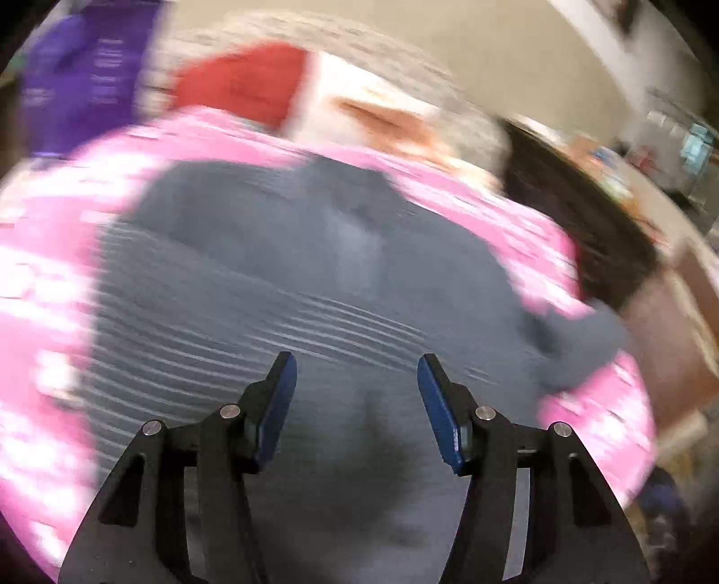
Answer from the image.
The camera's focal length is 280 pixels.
Q1. What's the z-distance of the surface at [141, 185] from the camera?
A1. 191 millimeters

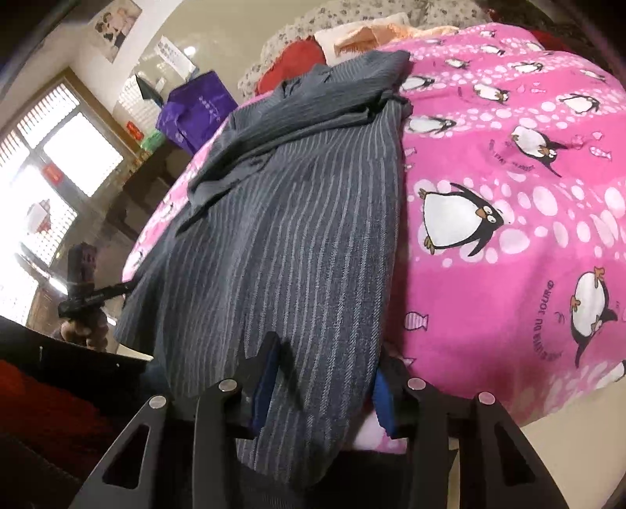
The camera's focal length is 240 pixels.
Q2. What's the z-distance of the surface at [182, 309] from the camera?
A2. 184 millimeters

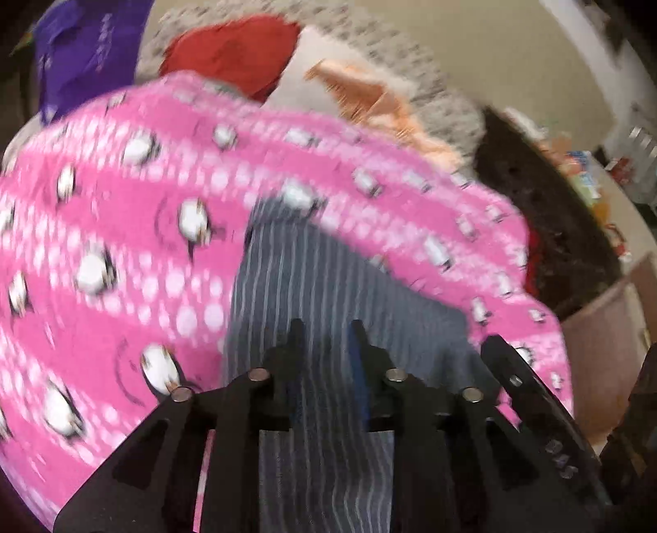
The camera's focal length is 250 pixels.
Q3. What's the z-distance of the surface at [205, 180] from the camera?
A3. 221 millimeters

